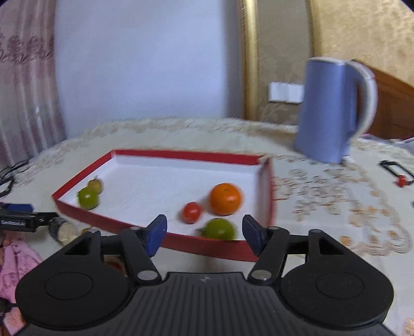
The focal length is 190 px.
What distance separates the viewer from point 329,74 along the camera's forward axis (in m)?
0.303

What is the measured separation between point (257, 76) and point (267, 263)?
91.8 cm

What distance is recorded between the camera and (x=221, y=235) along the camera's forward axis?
18.9cm

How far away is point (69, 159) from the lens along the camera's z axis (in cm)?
46.0

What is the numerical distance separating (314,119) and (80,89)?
130.2cm

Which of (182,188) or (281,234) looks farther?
(182,188)

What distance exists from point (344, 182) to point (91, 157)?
0.601 m

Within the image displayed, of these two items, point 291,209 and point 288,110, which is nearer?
point 291,209

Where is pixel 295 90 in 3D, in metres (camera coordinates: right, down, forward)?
(0.443, -0.402, 0.815)

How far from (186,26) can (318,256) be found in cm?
109.7

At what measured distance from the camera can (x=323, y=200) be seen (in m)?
0.262

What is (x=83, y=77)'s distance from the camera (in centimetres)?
95.4

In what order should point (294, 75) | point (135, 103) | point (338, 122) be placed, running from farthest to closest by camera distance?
point (135, 103) > point (294, 75) > point (338, 122)

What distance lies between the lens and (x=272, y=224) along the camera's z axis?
0.181 metres

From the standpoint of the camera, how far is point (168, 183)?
0.327m

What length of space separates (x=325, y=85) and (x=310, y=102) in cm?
5.8

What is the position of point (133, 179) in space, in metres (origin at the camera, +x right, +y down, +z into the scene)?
(-0.133, 0.011, 0.344)

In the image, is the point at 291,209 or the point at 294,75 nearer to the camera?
the point at 291,209

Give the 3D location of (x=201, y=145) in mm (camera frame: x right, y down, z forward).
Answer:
(-9, -67, 478)

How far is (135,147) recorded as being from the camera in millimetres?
494

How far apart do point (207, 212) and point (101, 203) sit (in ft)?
0.558

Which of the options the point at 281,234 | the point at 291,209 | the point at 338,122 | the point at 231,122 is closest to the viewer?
the point at 281,234

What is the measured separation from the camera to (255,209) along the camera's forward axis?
0.259 meters
